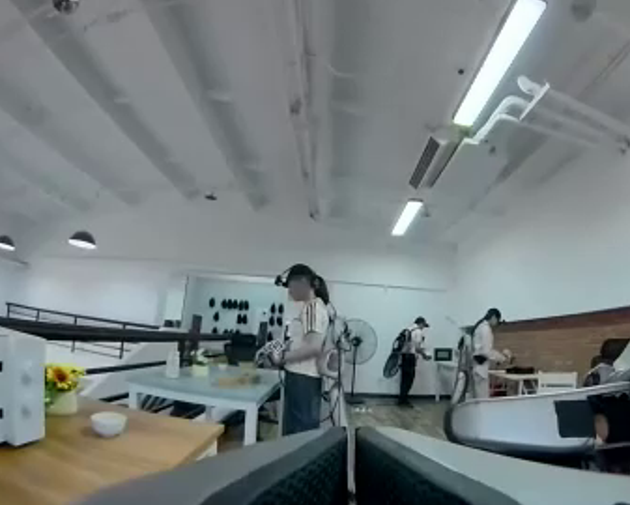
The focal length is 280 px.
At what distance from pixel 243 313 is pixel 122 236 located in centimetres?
303.6

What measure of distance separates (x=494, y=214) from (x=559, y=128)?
254.9 centimetres

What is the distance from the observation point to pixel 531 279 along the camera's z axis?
3036 millimetres

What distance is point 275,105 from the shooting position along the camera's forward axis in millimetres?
3175

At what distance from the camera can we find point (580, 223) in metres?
2.323

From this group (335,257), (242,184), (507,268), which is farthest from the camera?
(335,257)

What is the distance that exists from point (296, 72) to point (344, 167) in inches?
67.93

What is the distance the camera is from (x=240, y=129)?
11.905 ft

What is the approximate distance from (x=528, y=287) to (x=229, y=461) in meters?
4.125

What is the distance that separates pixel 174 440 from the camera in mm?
645

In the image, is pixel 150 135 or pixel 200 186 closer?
pixel 150 135

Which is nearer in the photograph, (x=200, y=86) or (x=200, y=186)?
(x=200, y=86)

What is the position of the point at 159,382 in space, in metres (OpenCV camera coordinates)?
(-0.868, 0.687, 1.366)

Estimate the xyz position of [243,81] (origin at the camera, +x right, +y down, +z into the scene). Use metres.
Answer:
(-0.780, -1.850, 2.863)

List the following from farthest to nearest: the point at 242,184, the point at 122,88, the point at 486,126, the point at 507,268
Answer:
the point at 242,184, the point at 507,268, the point at 122,88, the point at 486,126

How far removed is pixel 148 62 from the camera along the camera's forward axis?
257.8cm

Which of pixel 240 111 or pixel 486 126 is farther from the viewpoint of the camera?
pixel 240 111

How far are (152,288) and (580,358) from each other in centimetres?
674.5

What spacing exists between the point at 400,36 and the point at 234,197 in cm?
410.3

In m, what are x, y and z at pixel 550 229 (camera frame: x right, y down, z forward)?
(2.839, -0.370, 2.798)

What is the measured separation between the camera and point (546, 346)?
100.79 inches

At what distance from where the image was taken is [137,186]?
4977 mm

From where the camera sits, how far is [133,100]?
308.7cm
